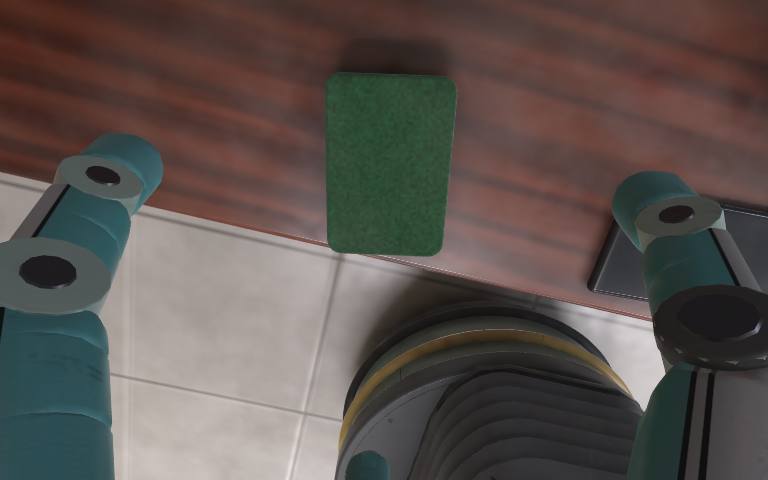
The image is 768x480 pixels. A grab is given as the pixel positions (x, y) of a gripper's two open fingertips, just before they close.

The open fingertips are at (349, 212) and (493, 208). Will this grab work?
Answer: No

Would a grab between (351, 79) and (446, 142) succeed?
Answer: No

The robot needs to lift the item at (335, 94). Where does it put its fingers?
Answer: [[313, 162], [463, 165]]

